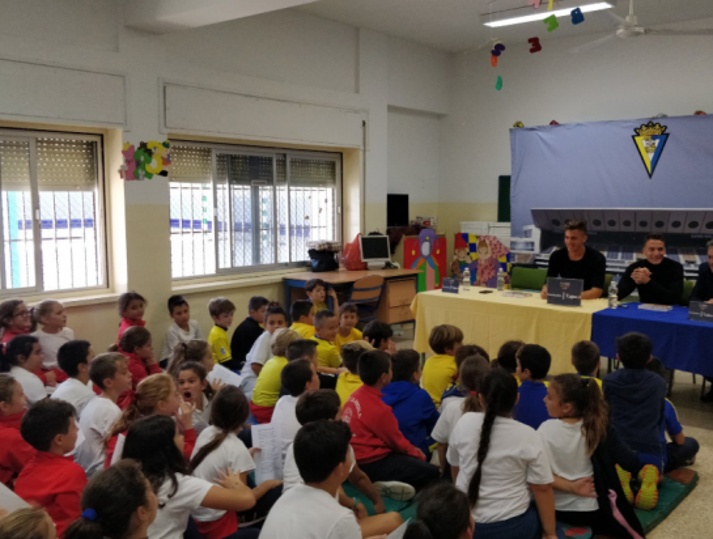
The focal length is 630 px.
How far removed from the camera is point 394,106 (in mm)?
8402

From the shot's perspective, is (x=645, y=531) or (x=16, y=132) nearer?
(x=645, y=531)

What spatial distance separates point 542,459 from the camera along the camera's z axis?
238 cm

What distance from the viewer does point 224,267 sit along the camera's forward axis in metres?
6.81

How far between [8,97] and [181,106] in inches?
58.9

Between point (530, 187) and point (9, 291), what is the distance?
5820mm

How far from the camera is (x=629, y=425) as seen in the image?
312 centimetres

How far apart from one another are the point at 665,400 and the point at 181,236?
15.7ft

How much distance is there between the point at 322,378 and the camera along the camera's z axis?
4186mm

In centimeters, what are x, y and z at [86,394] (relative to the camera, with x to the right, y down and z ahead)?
(-134, 62, 316)

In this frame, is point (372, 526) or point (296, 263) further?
point (296, 263)

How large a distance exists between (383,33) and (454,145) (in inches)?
81.7

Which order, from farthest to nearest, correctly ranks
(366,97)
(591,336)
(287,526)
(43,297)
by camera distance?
(366,97)
(43,297)
(591,336)
(287,526)

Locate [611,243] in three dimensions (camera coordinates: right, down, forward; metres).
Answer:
(3.05, -0.31, 7.40)

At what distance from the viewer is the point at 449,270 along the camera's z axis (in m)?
9.11

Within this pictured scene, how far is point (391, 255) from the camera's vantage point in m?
8.43

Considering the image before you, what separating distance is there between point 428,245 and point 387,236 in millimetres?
790

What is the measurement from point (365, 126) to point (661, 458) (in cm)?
554

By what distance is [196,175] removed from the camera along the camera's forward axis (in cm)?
650

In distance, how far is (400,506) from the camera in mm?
3109

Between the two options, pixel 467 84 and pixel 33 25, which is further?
pixel 467 84

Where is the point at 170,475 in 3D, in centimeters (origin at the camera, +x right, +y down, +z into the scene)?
(-59, 65, 201)

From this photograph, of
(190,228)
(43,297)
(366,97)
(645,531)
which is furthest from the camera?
(366,97)
